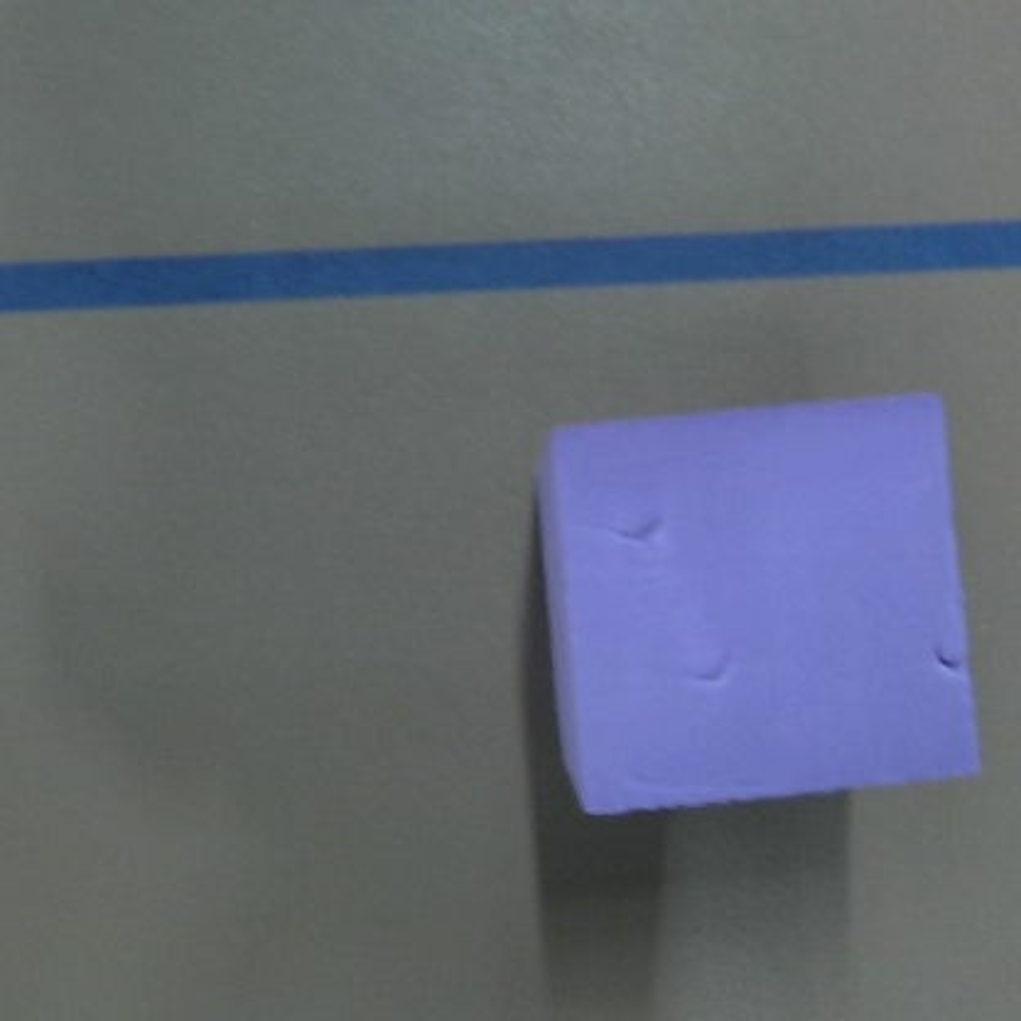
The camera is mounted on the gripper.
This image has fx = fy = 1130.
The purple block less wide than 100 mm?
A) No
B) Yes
B
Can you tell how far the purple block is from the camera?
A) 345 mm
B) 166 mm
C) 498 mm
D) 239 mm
B
